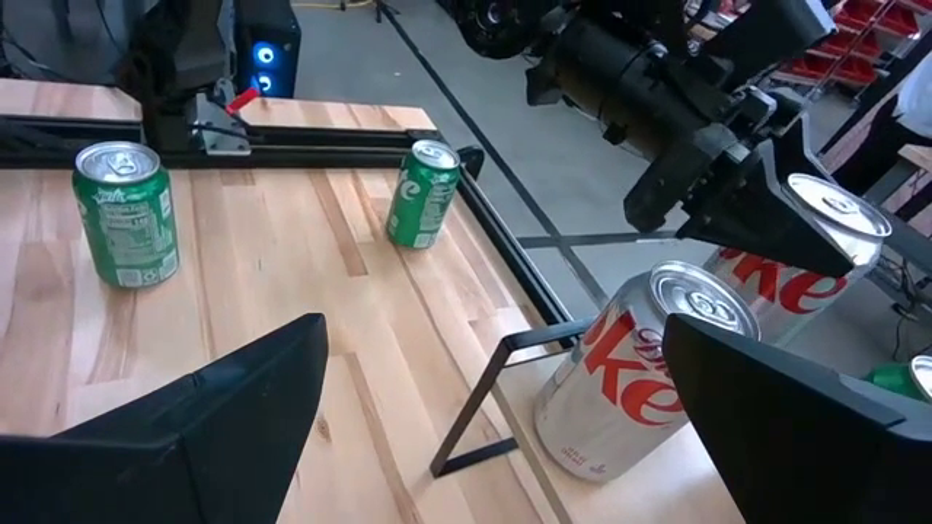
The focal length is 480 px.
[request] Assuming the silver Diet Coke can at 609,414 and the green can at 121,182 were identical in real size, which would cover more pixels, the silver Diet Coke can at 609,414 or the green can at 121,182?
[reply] The silver Diet Coke can.
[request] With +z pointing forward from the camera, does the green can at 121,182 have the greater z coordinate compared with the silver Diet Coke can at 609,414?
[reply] Yes.
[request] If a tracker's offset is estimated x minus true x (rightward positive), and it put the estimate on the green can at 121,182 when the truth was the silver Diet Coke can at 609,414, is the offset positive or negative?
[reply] Negative.
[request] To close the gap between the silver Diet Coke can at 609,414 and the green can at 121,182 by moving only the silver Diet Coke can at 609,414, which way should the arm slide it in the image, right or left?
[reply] Left.
